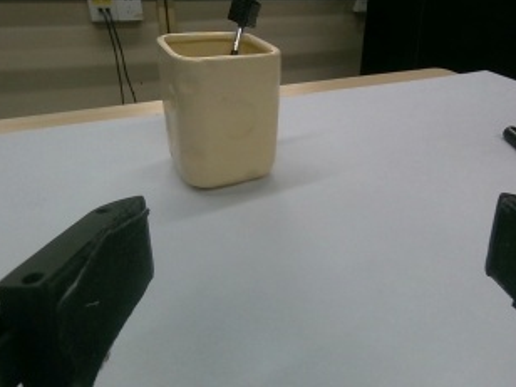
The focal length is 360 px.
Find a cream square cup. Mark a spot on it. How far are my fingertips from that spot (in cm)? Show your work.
Where the fingertips would meet: at (314, 210), depth: about 11.4 cm
Cream square cup: at (220, 84), depth: about 25.3 cm
Ahead = object depth - fingertip depth = 25.3 - 11.4 = 13.9 cm
Right of the fingertips: about -5.4 cm
Down from the fingertips: about -7.8 cm
Distance = sqrt(ahead^2 + right^2 + down^2) = sqrt(13.9^2 + (-5.4)^2 + (-7.8)^2) = 16.8 cm
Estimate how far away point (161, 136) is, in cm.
38.2
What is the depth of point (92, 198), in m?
0.286
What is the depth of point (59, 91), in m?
1.274
